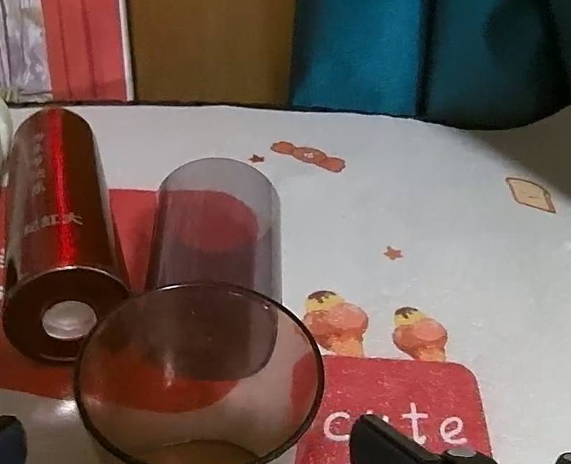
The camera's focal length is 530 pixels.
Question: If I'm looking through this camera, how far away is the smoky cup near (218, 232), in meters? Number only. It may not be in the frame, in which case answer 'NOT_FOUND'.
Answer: 0.234

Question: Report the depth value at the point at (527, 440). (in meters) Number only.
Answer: 0.228

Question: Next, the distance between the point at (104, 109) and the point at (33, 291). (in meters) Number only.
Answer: 0.301

